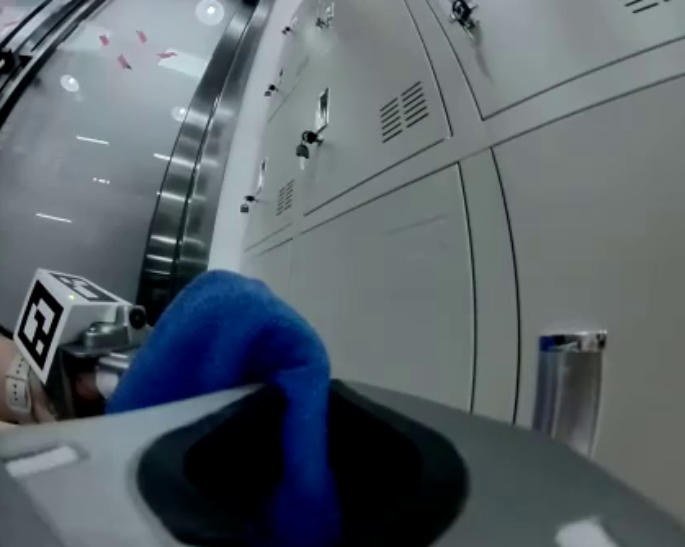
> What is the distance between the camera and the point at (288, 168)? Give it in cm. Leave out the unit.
49.3
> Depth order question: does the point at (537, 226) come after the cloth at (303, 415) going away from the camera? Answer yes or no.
yes
